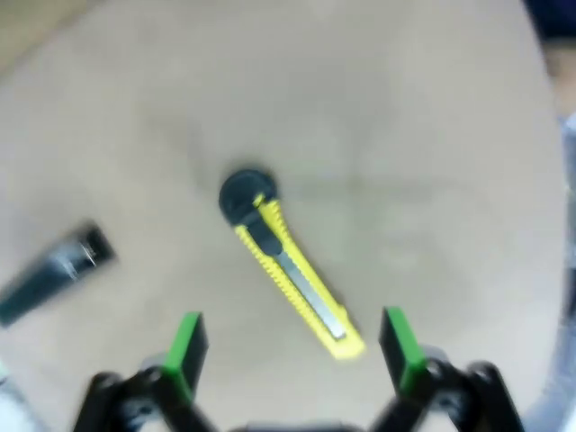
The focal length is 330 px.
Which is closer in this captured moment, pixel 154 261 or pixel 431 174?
pixel 431 174

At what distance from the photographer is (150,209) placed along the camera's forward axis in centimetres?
20.0

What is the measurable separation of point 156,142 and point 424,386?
19.0cm

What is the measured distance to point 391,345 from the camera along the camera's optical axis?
4.62 inches

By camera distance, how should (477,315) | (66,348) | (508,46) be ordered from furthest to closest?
1. (66,348)
2. (477,315)
3. (508,46)

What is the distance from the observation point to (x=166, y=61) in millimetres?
175

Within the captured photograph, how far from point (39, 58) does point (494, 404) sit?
0.321 meters

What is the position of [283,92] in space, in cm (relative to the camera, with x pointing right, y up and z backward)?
(-0.2, 7.5, -17.9)

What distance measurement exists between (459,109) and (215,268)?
0.187 m

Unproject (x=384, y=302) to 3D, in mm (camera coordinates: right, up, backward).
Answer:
(66, -55, -211)

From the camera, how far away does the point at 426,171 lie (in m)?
0.188

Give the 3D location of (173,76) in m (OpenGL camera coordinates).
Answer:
(-0.070, 0.089, -0.178)

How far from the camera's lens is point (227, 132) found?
0.611 feet

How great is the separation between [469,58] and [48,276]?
1.010 ft

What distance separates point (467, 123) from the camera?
0.179 meters

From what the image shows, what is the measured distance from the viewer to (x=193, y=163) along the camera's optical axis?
0.191 m

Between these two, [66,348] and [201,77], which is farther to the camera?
[66,348]

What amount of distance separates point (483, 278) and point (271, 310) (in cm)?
15.4

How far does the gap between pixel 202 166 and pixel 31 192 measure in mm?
150

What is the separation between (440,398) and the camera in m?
0.082

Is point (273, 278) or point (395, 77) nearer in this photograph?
point (395, 77)

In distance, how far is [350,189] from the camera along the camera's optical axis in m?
0.192

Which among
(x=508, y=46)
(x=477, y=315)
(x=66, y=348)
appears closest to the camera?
(x=508, y=46)
